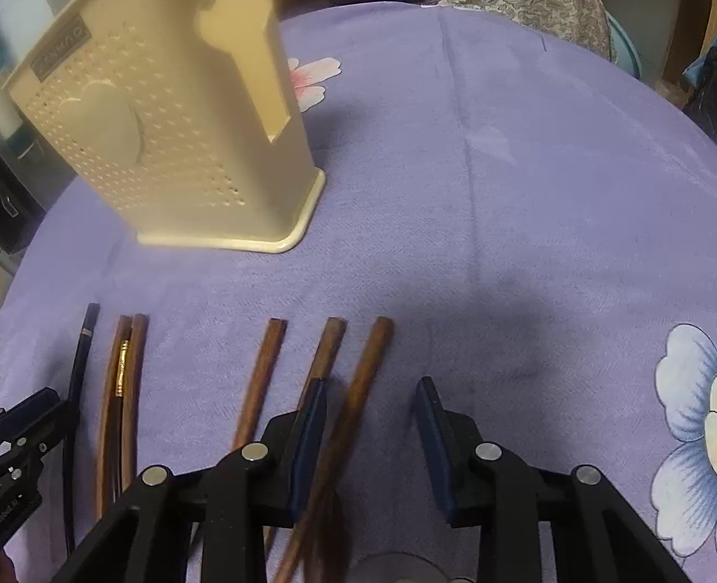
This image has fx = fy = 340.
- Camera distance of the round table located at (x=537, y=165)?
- ~171 millimetres
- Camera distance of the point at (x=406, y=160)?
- ~189 millimetres
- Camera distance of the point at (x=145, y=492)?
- ~54 millimetres
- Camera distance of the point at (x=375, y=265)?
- ~157 millimetres
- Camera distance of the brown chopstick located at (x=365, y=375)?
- ~130 millimetres
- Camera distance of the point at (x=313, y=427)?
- ~89 millimetres
